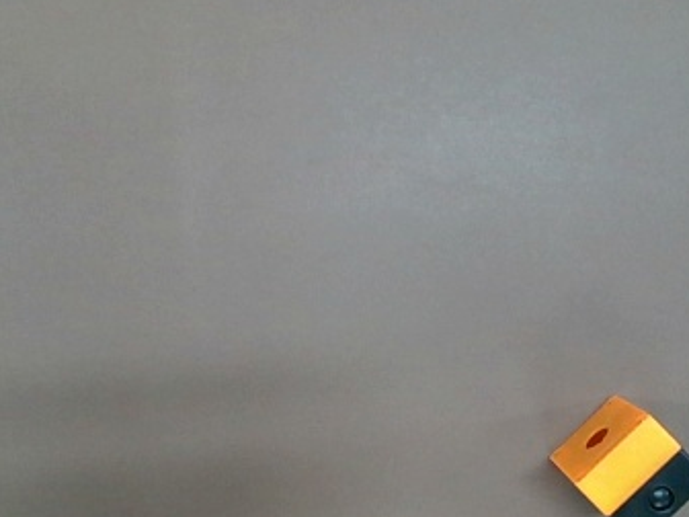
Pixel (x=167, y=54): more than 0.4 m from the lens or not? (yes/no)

Yes

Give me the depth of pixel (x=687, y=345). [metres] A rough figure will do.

0.61

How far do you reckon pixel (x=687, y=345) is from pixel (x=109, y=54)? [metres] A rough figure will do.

0.50

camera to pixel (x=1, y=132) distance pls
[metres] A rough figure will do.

0.61

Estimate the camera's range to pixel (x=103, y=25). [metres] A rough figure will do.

0.60

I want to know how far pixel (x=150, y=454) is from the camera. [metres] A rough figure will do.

0.62

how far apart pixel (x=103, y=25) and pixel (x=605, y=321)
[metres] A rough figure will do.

0.44

